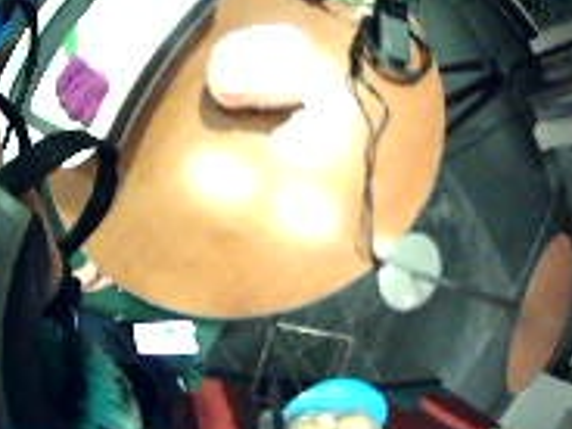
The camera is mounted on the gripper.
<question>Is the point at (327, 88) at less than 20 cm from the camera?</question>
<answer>no</answer>
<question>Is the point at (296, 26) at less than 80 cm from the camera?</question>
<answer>yes</answer>
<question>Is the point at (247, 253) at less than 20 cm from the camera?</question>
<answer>no</answer>
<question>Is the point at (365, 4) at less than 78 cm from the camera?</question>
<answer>yes</answer>
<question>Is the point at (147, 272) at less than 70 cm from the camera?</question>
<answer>yes</answer>
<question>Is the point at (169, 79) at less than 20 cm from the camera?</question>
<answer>no</answer>
